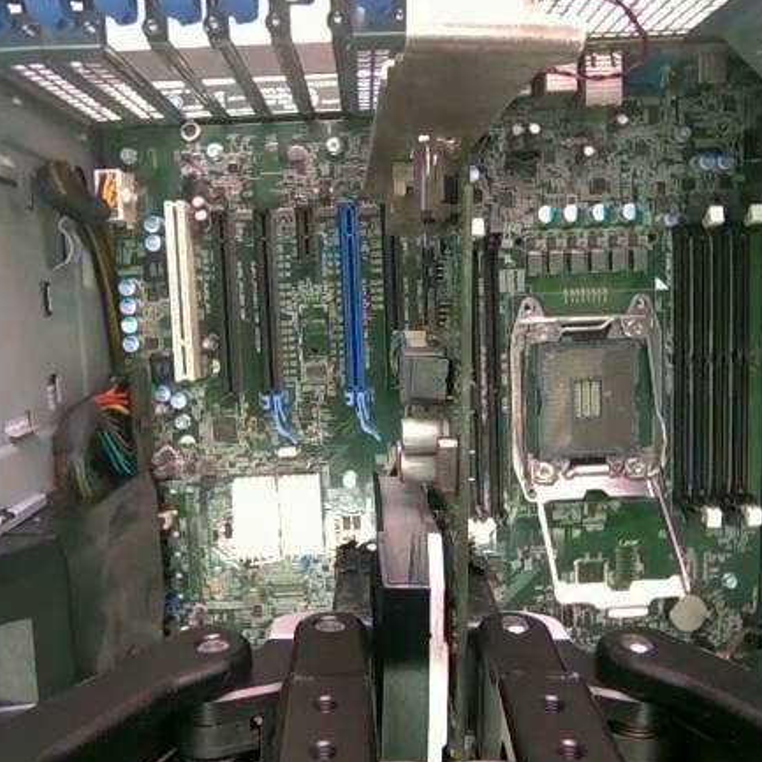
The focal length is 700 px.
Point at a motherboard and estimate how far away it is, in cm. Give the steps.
Pixel: (296, 314)
Edge pixels: (127, 352), (761, 352)
Apparent size = 761 - 127 = 634 px
Actual size ≈ 31.7 cm
Depth = focal length · actual size / apparent size = 700 · 31.7 / 634 = 35.0 cm
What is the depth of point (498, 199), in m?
0.339
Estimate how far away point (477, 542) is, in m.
0.347
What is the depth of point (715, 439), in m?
0.348
